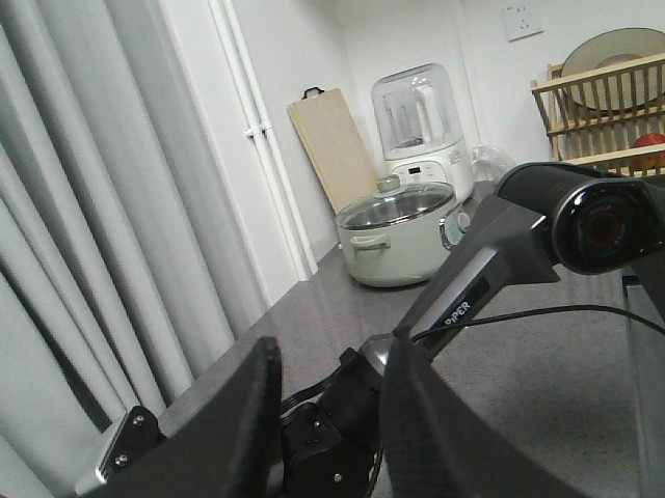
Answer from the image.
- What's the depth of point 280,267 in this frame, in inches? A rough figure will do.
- Maybe 42 inches.
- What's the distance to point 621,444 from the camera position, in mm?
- Roughly 475 millimeters.
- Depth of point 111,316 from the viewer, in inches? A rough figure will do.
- The camera is 29 inches from point 111,316.
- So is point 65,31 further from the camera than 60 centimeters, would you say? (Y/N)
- Y.
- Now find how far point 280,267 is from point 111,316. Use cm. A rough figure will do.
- Around 40 centimeters, point to point.
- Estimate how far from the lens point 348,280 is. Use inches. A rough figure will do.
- Depth: 41 inches.
